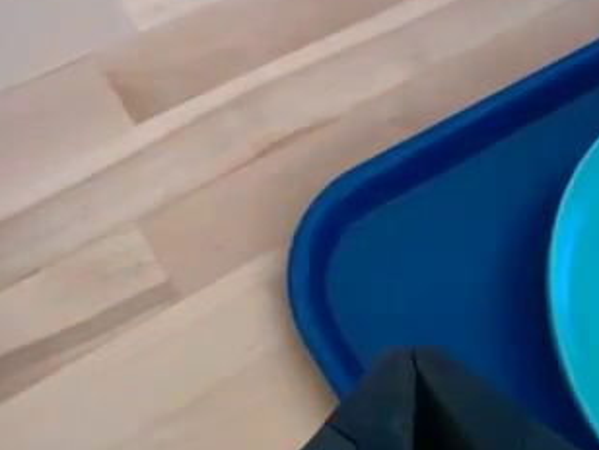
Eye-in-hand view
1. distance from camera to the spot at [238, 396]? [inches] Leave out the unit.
12.1
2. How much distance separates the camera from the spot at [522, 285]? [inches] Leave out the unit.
13.5
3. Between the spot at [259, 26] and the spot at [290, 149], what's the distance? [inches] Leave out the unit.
3.0
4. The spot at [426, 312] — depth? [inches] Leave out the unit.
13.0
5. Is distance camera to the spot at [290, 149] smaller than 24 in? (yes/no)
Yes
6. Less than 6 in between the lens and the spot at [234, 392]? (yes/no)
No
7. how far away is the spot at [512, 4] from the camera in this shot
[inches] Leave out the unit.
15.8
